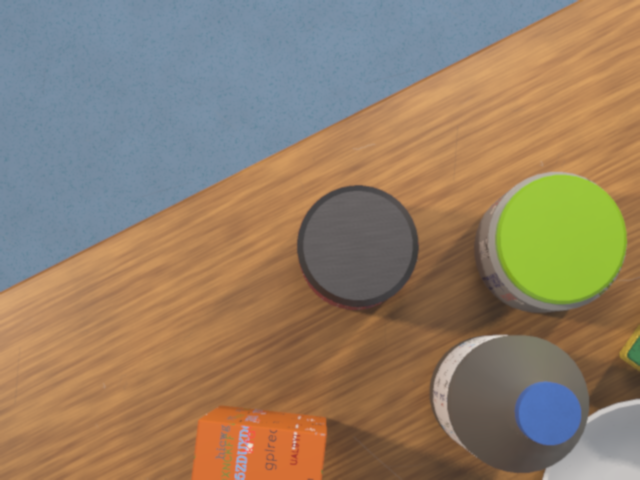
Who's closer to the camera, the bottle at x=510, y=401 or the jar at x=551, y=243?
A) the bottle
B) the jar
A)
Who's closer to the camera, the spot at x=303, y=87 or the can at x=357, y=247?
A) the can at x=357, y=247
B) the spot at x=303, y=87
A)
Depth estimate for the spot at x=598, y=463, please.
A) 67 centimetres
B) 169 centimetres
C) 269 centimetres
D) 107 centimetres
D)
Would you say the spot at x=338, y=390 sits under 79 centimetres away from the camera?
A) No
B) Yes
A)
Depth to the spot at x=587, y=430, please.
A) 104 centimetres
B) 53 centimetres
A)
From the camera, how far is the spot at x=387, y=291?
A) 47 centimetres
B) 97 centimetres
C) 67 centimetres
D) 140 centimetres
B)
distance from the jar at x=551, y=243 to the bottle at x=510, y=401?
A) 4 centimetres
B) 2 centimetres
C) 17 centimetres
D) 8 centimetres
C)
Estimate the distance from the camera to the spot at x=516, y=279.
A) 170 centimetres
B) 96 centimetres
B)
